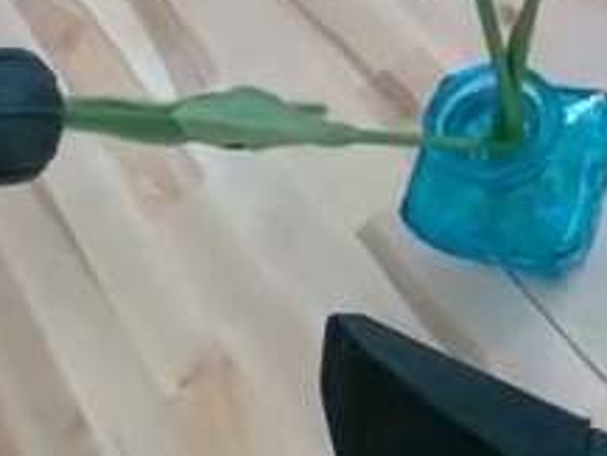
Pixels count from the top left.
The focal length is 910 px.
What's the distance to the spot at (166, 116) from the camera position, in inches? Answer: 9.4
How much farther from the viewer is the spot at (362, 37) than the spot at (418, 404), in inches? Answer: 17.0
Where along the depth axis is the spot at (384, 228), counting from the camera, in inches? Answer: 19.1
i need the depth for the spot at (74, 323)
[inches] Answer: 20.6
